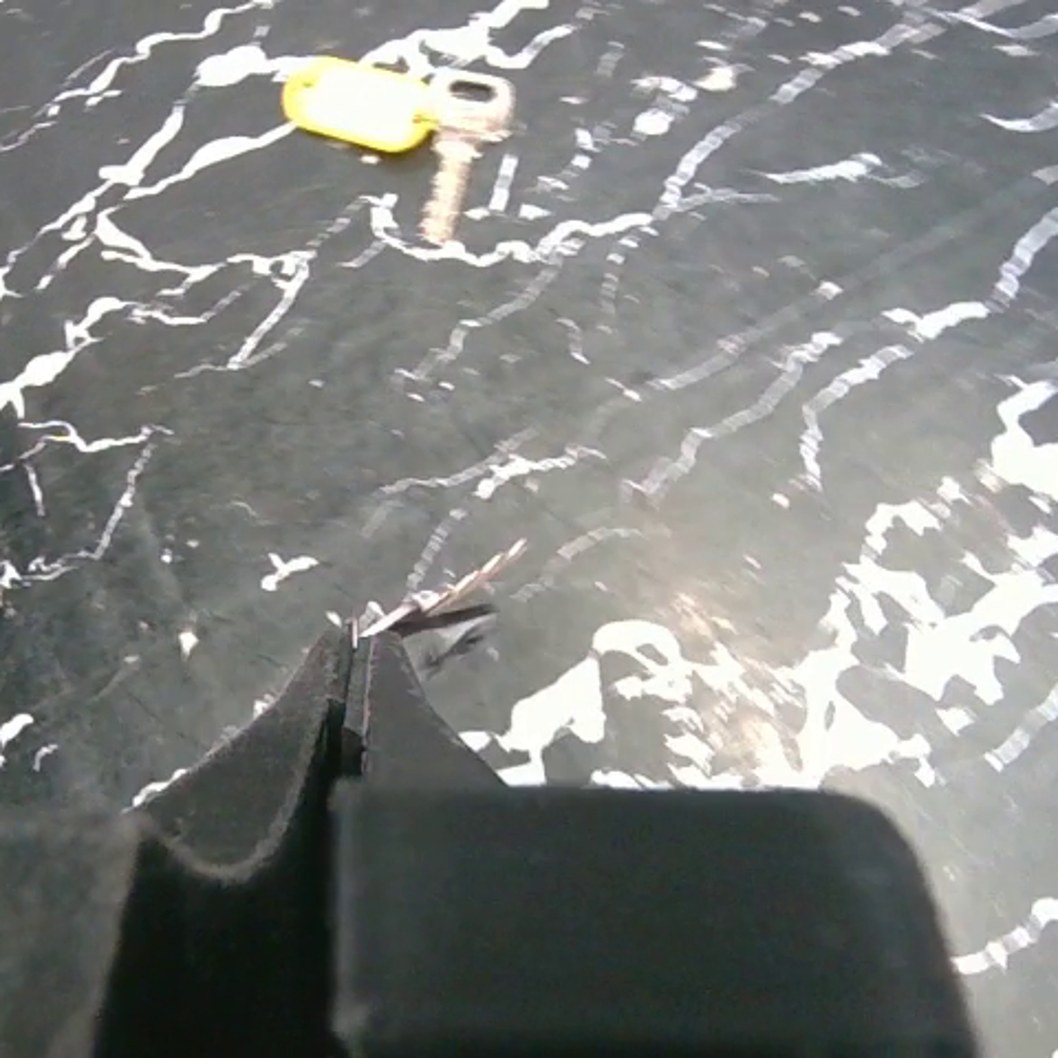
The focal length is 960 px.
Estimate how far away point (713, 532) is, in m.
0.250
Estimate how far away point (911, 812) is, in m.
0.231
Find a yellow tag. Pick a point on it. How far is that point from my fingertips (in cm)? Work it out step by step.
Where the fingertips would meet: pixel (354, 652), depth: about 14.9 cm
Yellow tag: pixel (347, 100), depth: about 28.1 cm
Ahead = object depth - fingertip depth = 28.1 - 14.9 = 13.2 cm
Right of the fingertips: about -0.9 cm
Down from the fingertips: about -14.7 cm
Straight-line distance = sqrt(ahead^2 + right^2 + down^2) = sqrt(13.2^2 + (-0.9)^2 + (-14.7)^2) = 19.8 cm
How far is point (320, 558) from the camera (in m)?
0.267
